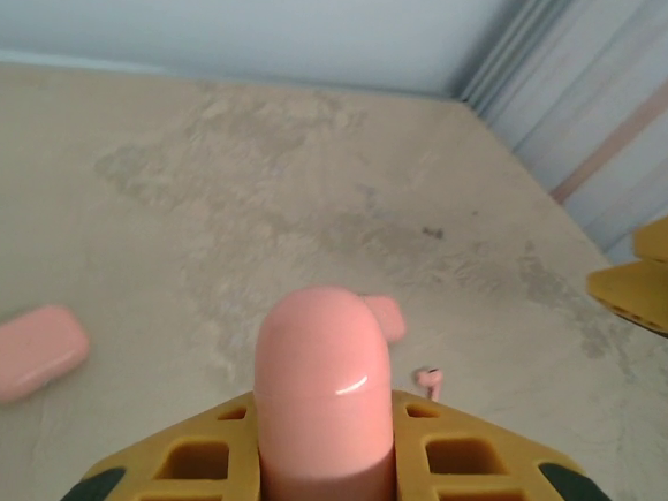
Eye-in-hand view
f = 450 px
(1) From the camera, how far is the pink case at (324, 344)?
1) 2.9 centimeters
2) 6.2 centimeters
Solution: 2) 6.2 centimeters
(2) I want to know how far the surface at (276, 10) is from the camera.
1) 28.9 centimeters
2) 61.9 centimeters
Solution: 2) 61.9 centimeters
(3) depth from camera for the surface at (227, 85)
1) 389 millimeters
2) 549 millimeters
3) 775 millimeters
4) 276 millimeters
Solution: 2) 549 millimeters
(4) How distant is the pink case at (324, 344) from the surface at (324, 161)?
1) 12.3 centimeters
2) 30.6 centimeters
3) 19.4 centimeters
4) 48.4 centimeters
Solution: 4) 48.4 centimeters
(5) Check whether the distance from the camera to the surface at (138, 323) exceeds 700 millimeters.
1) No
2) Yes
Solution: 1) No
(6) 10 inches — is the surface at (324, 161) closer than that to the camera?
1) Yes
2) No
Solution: 2) No
